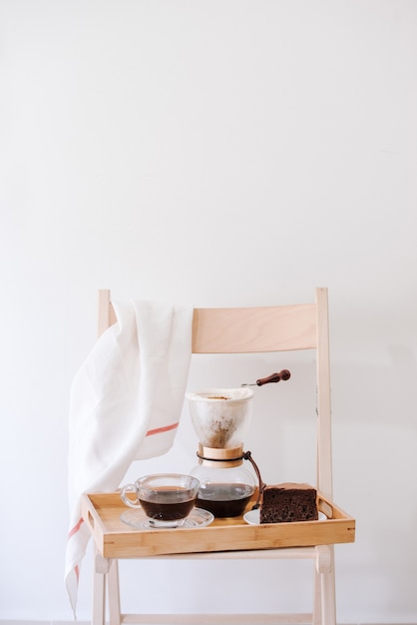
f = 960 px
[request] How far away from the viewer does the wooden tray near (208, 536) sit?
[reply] Around 134.5 cm.
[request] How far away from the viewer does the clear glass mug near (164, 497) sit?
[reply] Around 138.5 cm.
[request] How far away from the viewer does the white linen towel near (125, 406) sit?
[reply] Around 160.0 cm.
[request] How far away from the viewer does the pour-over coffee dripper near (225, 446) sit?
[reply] Around 150.0 cm.
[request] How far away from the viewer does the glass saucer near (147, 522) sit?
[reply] Around 141.0 cm.
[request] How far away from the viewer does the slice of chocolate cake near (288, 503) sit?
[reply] Around 139.8 cm.
